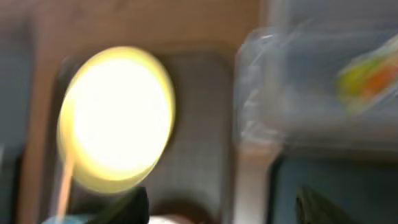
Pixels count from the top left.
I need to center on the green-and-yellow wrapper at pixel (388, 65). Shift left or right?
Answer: Easy: right.
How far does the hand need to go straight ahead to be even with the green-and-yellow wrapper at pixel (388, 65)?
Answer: 16.0cm in the pointing direction.
